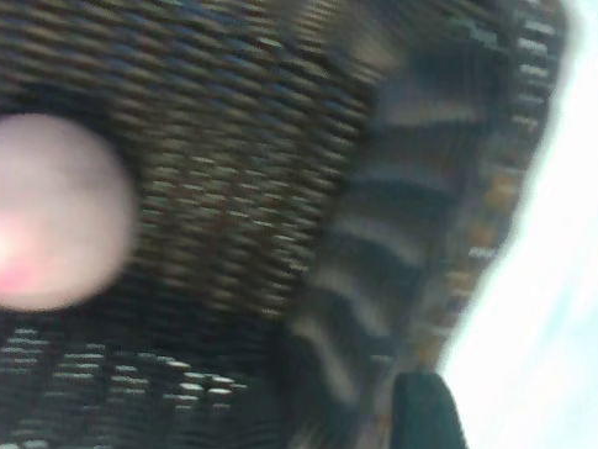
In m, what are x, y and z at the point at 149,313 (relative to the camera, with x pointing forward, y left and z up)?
(0.275, 0.065, -0.039)

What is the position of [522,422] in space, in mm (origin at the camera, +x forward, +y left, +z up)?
(290, -101, -89)

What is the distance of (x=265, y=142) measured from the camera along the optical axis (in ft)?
0.873

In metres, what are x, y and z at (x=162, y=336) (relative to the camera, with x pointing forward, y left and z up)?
(0.275, 0.060, -0.049)

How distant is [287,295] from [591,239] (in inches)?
5.27

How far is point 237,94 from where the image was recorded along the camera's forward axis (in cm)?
26.1

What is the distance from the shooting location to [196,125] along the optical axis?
264mm

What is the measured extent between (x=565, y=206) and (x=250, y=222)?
0.446 ft

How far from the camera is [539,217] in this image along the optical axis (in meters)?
0.283

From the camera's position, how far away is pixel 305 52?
0.842 ft

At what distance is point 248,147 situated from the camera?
0.266 meters

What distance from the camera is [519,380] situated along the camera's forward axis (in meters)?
0.288

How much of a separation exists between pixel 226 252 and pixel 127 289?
0.150 feet

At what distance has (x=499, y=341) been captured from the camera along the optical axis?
28.7 centimetres

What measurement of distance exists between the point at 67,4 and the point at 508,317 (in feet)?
0.751

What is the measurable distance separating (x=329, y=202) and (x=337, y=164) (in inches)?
0.65

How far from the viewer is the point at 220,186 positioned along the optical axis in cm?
26.9

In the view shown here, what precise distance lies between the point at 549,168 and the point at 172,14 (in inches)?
6.85
